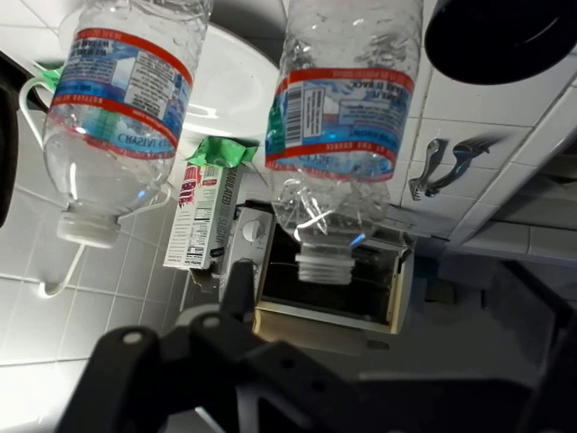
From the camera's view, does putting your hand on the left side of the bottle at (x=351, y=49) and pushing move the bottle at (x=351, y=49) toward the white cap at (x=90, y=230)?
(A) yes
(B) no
B
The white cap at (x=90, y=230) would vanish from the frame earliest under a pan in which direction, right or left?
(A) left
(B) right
B
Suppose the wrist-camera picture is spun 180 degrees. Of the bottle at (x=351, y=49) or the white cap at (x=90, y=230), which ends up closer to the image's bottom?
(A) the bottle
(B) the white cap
A
